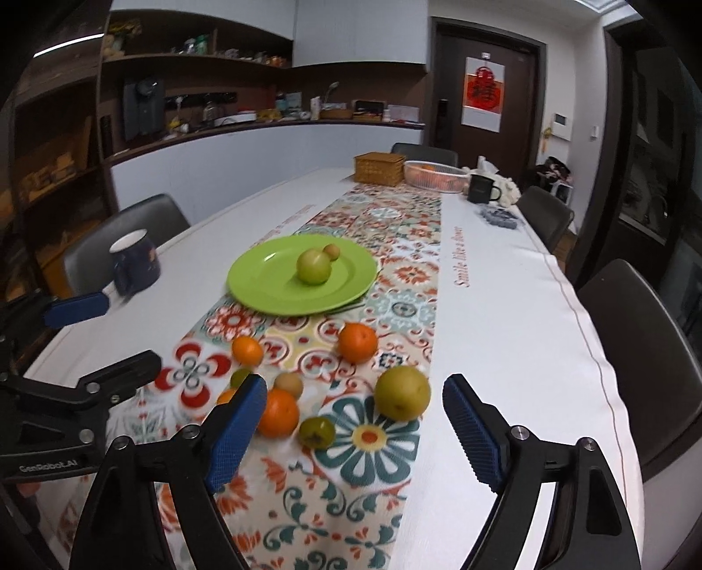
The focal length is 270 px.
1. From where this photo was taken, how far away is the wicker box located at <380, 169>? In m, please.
0.858 m
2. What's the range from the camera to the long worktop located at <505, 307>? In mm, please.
359 mm
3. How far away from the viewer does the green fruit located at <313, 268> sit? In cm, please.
35.9 cm
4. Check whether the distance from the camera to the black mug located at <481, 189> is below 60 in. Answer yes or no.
yes
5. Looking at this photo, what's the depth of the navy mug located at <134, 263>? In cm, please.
32.9 cm
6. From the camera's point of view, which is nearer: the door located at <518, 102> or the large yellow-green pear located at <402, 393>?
the large yellow-green pear
